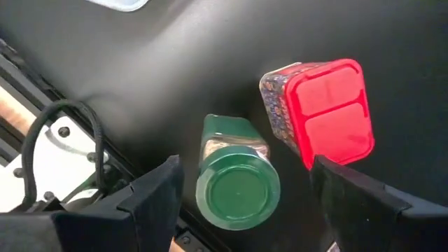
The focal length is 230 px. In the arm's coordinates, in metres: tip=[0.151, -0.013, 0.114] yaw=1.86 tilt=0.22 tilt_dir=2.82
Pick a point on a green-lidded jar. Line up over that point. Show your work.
Green-lidded jar: at (236, 183)
Going straight down, the gripper lands at: (246, 167)
Gap right in the image ≈ -0.005 m
Gap up in the image ≈ -0.009 m
Image right, in the arm's axes = (cos(yaw), sin(yaw)) = (cos(1.86), sin(1.86)) = (-0.285, 0.958)
Image up, in the arm's axes = (-sin(yaw), cos(yaw)) = (-0.958, -0.285)
Move = gap right × image right + gap up × image up = -0.005 × (-0.285, 0.958) + (-0.009) × (-0.958, -0.285) = (0.010, -0.002) m
Goal = tip + move = (0.151, -0.013) + (0.010, -0.002) = (0.161, -0.015) m
Length of the move = √(0.010² + (-0.002)²) = 0.010 m
Lined up before the move (within 0.02 m)? 0.010 < 0.02, so yes
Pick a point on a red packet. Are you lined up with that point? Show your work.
Red packet: at (323, 115)
Going straight down, the gripper lands at: (246, 167)
Gap right in the image ≈ 0.054 m
Gap up in the image ≈ 0.021 m
Image right, in the arm's axes = (cos(yaw), sin(yaw)) = (cos(1.86), sin(1.86)) = (-0.285, 0.958)
Image up, in the arm's axes = (-sin(yaw), cos(yaw)) = (-0.958, -0.285)
Move = gap right × image right + gap up × image up = 0.054 × (-0.285, 0.958) + 0.021 × (-0.958, -0.285) = (-0.036, 0.046) m
Goal = tip + move = (0.151, -0.013) + (-0.036, 0.046) = (0.115, 0.033) m
Length of the move = √((-0.036)² + 0.046²) = 0.058 m
Lined up (within 0.02 m)? 0.058 ≥ 0.02, so no
